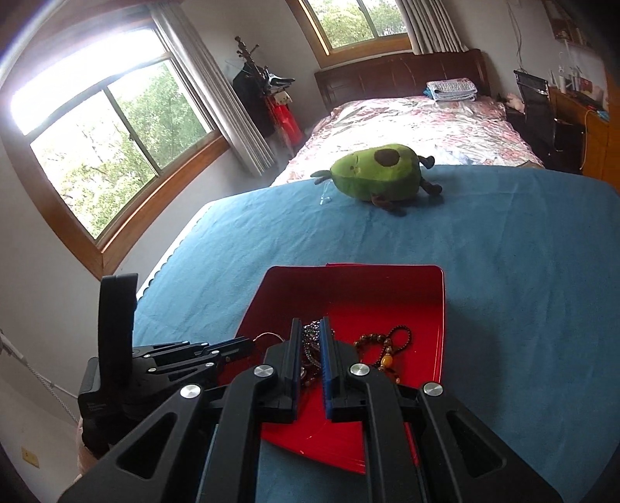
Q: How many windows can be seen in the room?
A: Two windows can be seen.
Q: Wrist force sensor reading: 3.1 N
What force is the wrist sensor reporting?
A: 3.1 N
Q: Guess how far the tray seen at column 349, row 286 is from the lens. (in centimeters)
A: 33.1 cm
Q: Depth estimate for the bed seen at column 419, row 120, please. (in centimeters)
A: 140.4 cm
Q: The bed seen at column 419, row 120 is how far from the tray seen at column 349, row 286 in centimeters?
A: 171.7 cm
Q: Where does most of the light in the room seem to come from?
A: Daylight through the windows
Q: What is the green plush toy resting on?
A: A blue cloth
